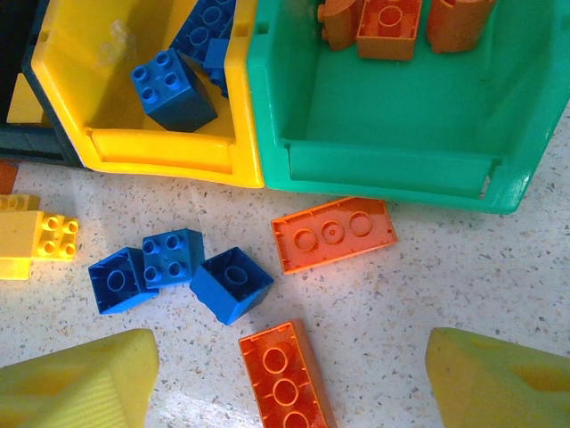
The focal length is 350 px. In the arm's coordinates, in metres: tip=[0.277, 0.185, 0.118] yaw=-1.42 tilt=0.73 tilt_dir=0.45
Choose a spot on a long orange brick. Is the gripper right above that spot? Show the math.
Long orange brick: pixel (283, 379)
Where the gripper would land: (340, 321)
Gap right in the picture ≈ -0.027 m
Gap up in the picture ≈ -0.027 m
Picture right, in the arm's axes = (cos(yaw), sin(yaw)) = (cos(-1.42), sin(-1.42)) = (0.150, -0.989)
Picture up, in the arm's axes = (-sin(yaw), cos(yaw)) = (0.989, 0.150)
Move = gap right × picture right + gap up × picture up = -0.027 × (0.150, -0.989) + (-0.027) × (0.989, 0.150) = (-0.031, 0.023) m
Target = tip + move = (0.277, 0.185) + (-0.031, 0.023) = (0.246, 0.208) m
Length of the move = √((-0.031)² + 0.023²) = 0.039 m
Lined up (within 0.02 m)? 0.039 ≥ 0.02, so no
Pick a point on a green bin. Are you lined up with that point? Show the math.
Green bin: pixel (392, 169)
Where the gripper would land: (340, 321)
Gap right in the picture ≈ 0.033 m
Gap up in the picture ≈ 0.070 m
Picture right, in the arm's axes = (cos(yaw), sin(yaw)) = (cos(-1.42), sin(-1.42)) = (0.150, -0.989)
Picture up, in the arm's axes = (-sin(yaw), cos(yaw)) = (0.989, 0.150)
Move = gap right × picture right + gap up × picture up = 0.033 × (0.150, -0.989) + 0.070 × (0.989, 0.150) = (0.074, -0.022) m
Target = tip + move = (0.277, 0.185) + (0.074, -0.022) = (0.351, 0.163) m
Length of the move = √(0.074² + (-0.022)²) = 0.077 m
Lined up (within 0.02 m)? 0.077 ≥ 0.02, so no
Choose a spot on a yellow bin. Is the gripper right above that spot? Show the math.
Yellow bin: pixel (159, 147)
Where the gripper would land: (340, 321)
Gap right in the picture ≈ -0.091 m
Gap up in the picture ≈ 0.096 m
Picture right, in the arm's axes = (cos(yaw), sin(yaw)) = (cos(-1.42), sin(-1.42)) = (0.150, -0.989)
Picture up, in the arm's axes = (-sin(yaw), cos(yaw)) = (0.989, 0.150)
Move = gap right × picture right + gap up × picture up = -0.091 × (0.150, -0.989) + 0.096 × (0.989, 0.150) = (0.081, 0.104) m
Target = tip + move = (0.277, 0.185) + (0.081, 0.104) = (0.358, 0.289) m
Length of the move = √(0.081² + 0.104²) = 0.132 m
Lined up (within 0.02 m)? 0.132 ≥ 0.02, so no
